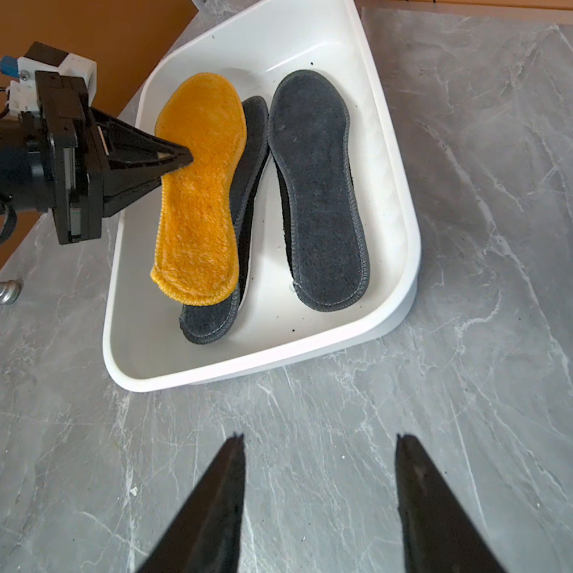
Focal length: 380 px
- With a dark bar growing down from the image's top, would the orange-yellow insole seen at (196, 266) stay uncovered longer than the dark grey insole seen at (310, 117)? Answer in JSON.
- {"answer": "yes"}
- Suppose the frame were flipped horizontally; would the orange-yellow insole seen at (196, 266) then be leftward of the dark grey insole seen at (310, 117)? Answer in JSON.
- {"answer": "no"}
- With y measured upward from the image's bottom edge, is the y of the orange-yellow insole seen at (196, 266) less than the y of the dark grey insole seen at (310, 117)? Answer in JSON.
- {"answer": "yes"}
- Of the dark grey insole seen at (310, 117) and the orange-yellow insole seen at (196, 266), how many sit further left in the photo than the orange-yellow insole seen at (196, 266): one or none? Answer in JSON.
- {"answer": "none"}
